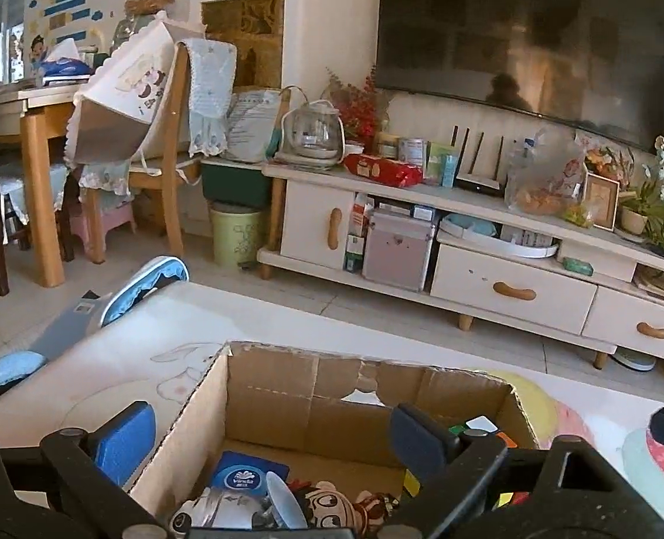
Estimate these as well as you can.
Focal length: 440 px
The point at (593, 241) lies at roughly 116 centimetres from the camera.
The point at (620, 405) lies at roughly 43 centimetres from the camera.
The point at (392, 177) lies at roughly 132 centimetres from the camera.
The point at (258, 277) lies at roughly 156 centimetres from the camera.
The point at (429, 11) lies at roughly 129 centimetres from the camera.
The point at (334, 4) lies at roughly 141 centimetres from the camera.
